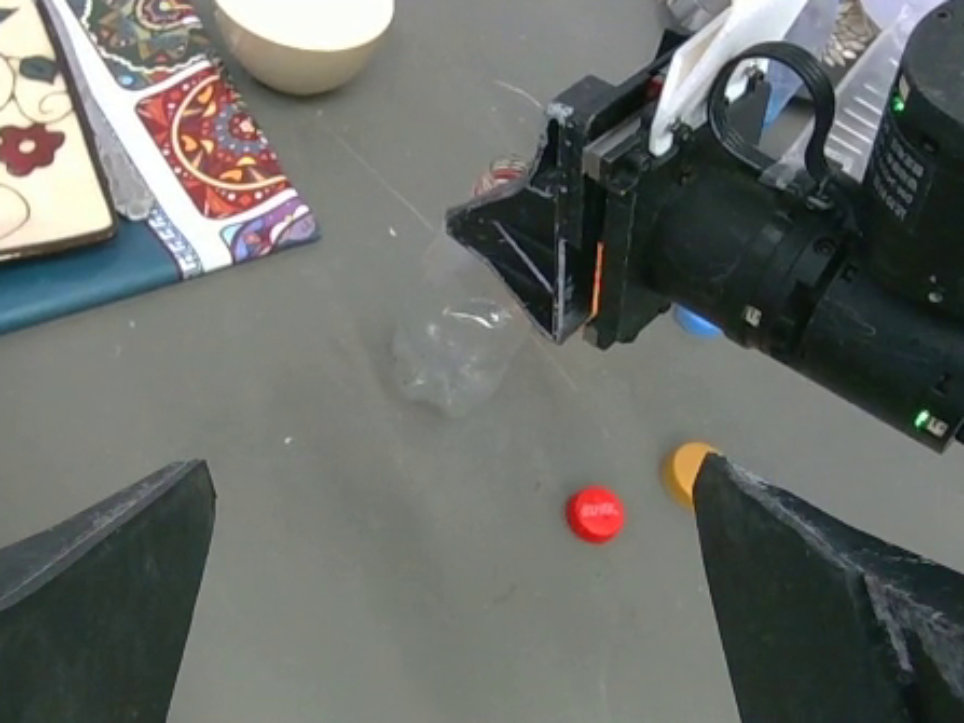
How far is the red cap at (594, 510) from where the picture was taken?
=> 457 mm.
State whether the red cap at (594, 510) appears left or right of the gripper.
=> Pretty sure it's right.
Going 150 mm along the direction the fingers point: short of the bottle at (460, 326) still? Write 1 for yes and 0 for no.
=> 1
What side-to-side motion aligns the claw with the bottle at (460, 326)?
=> 6 mm right, roughly.
